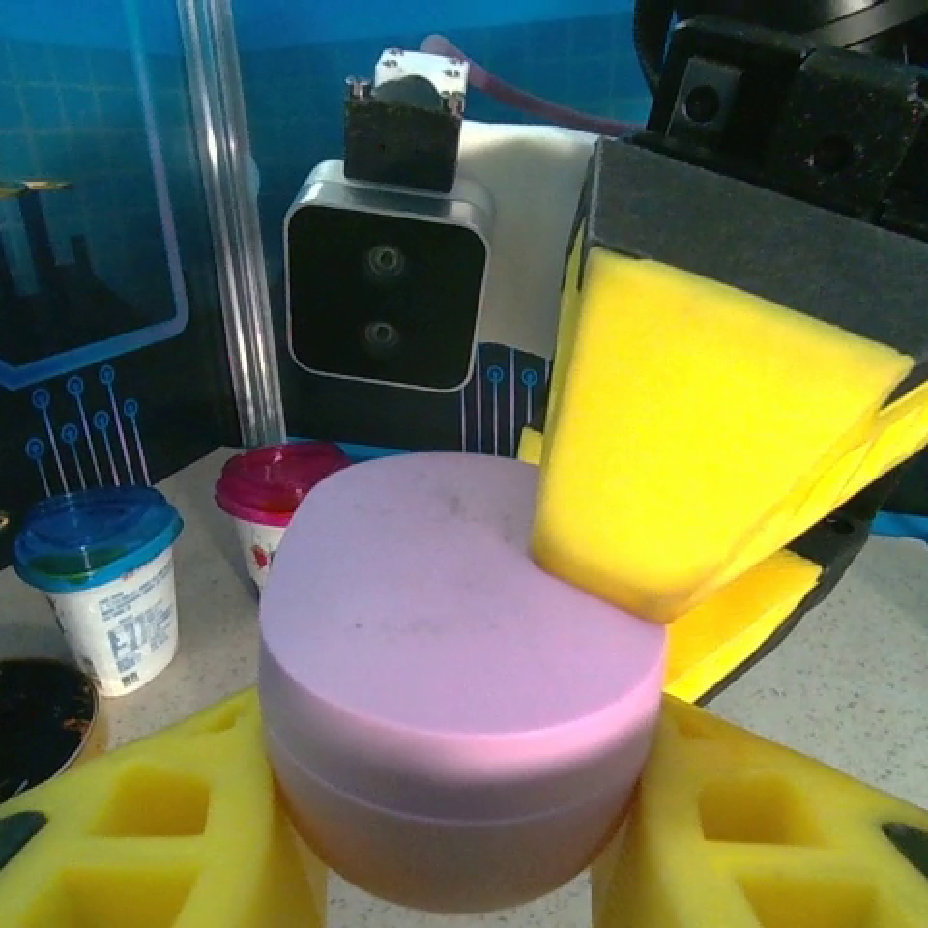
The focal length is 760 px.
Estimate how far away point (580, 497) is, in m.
0.08
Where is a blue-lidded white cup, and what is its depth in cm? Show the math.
Pixel: (93, 550)
Edges: (98, 490), (98, 687)
Apparent size = 687 - 490 = 197 px
True size ~ 12.2 cm
Depth = focal length * true size / apparent size = 760 * 12.2 / 197 = 47.1 cm
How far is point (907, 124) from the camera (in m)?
0.10
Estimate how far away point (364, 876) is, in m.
0.07
